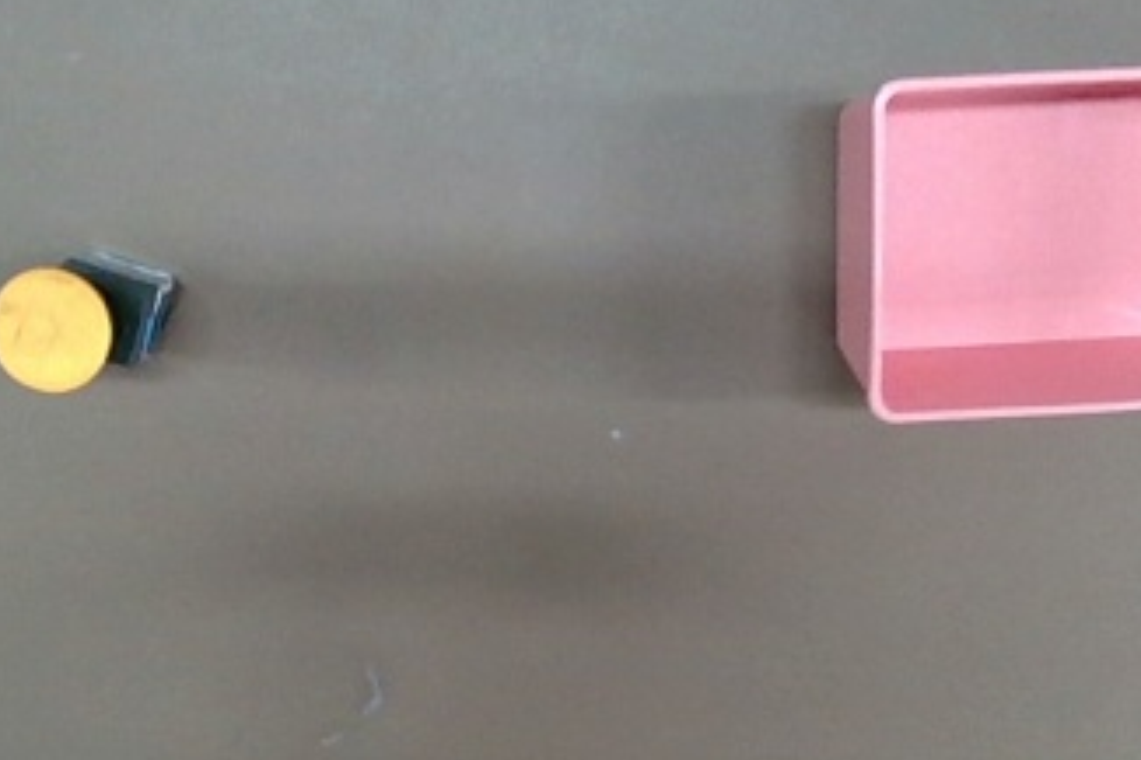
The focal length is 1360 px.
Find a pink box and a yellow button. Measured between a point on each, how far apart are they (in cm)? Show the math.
Pink box: pixel (1062, 239), depth ≈ 49.5 cm
Yellow button: pixel (50, 327), depth ≈ 41.9 cm
Gap across the image ≈ 34.8 cm
Depth gap = 49.5 - 41.9 = 7.6 cm
Total distance = √(gap across the image² + depth gap²) = √(34.8² + 7.6²) = 35.6 cm
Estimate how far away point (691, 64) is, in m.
0.480
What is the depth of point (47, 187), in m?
0.486
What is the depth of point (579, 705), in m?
0.540
